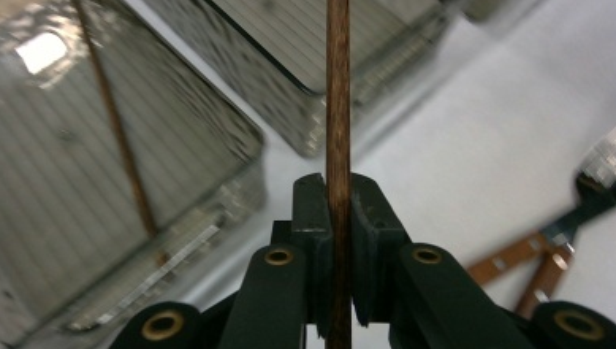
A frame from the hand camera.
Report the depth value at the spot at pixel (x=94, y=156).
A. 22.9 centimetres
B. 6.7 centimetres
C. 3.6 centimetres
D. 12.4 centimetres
A
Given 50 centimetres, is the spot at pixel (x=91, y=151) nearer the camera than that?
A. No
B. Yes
B
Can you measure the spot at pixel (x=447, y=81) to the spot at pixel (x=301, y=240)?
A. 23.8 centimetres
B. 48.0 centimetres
A
